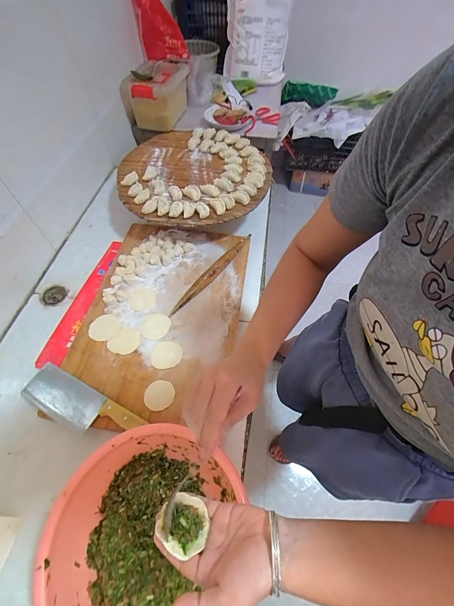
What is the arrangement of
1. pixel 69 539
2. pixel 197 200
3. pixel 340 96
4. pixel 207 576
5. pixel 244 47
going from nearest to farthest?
1. pixel 207 576
2. pixel 69 539
3. pixel 197 200
4. pixel 244 47
5. pixel 340 96

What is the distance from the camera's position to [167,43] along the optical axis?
99.5cm

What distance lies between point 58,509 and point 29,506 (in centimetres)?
12.8

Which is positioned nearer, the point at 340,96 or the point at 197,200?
the point at 197,200

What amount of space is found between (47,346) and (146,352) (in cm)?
24.5

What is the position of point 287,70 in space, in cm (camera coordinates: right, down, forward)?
(30.2, -115.7, 133.0)

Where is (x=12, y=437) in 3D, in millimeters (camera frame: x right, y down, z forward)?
(-431, 271, 537)

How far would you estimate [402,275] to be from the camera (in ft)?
0.79

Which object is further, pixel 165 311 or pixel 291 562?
pixel 165 311

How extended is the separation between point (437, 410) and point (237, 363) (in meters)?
0.19

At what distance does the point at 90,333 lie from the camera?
62.4 cm

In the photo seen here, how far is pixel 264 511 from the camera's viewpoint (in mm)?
276

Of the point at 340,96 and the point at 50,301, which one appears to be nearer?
the point at 50,301

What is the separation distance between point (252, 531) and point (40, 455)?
1.492ft

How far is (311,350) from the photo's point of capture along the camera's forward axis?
525mm

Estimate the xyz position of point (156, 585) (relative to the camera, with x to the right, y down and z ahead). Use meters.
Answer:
(-0.100, 0.398, 0.376)

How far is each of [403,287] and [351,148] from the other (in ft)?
6.35

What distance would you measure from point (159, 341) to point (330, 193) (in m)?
0.46

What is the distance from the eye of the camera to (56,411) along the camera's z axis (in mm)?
536

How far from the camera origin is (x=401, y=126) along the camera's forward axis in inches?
8.70

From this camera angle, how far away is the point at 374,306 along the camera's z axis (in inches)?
11.26

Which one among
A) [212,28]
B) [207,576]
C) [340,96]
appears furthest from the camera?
[340,96]

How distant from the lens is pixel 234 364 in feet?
0.99
